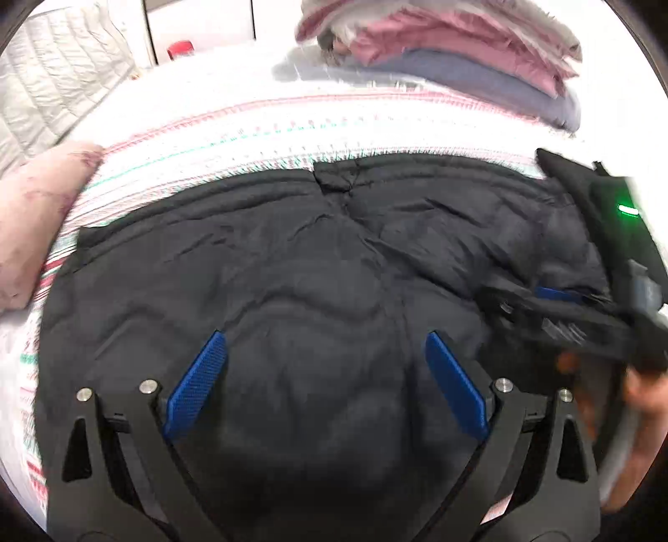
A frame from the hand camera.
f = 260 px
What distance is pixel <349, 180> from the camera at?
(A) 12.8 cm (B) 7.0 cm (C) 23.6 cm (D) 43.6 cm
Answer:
(C) 23.6 cm
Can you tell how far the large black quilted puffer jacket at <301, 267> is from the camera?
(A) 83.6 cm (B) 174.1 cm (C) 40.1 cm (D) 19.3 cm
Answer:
(D) 19.3 cm
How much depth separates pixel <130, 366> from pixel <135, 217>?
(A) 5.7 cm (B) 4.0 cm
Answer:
(A) 5.7 cm
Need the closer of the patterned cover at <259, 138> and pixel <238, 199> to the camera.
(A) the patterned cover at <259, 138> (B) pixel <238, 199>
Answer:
(B) pixel <238, 199>
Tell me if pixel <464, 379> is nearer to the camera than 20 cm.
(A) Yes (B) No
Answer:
(A) Yes
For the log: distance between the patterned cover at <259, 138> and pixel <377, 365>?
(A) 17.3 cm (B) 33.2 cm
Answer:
(B) 33.2 cm
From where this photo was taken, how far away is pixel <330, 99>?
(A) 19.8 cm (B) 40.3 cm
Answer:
(B) 40.3 cm
